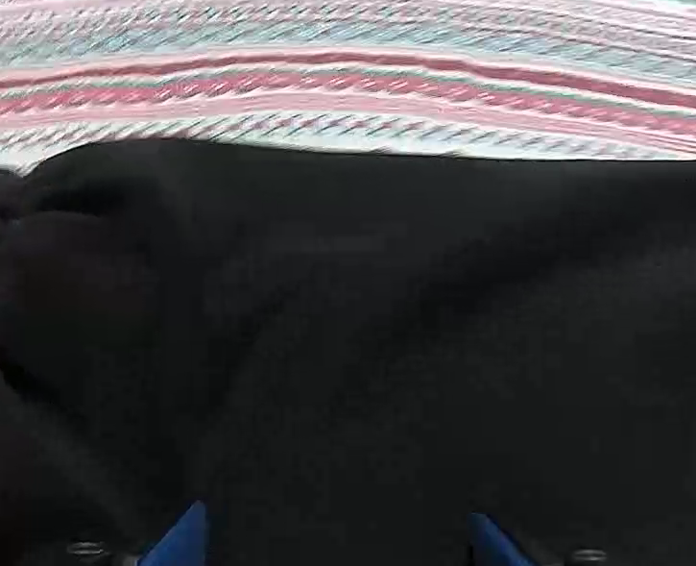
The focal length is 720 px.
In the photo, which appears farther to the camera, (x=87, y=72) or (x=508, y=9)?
(x=508, y=9)

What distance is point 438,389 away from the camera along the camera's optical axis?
171mm

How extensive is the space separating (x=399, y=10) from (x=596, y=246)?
0.26m

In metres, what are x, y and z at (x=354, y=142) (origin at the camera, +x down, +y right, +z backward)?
(-0.060, 0.003, -0.303)

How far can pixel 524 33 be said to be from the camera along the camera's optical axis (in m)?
0.40

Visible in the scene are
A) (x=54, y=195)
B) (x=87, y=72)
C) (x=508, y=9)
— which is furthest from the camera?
(x=508, y=9)

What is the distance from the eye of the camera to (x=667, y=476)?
6.53 inches

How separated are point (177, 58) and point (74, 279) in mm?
241

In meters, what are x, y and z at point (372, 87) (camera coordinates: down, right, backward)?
(-0.094, 0.011, -0.338)

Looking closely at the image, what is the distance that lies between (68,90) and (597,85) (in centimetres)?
27.2

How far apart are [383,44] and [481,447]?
0.877 feet

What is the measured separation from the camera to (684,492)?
16.3cm

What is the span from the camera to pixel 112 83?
13.59 inches

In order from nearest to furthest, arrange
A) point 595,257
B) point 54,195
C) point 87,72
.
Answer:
point 54,195 < point 595,257 < point 87,72

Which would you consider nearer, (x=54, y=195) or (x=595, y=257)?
(x=54, y=195)

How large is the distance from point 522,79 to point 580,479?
24.4 centimetres

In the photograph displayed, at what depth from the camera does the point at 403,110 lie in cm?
32.3

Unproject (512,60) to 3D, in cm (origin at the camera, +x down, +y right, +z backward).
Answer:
(-12.1, 8.7, -36.7)

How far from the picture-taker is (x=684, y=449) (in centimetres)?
17.0

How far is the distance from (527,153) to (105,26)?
0.26 metres

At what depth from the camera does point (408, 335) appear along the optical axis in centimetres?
17.5

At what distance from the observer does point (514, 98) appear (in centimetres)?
33.7

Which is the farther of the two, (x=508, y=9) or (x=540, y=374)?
(x=508, y=9)
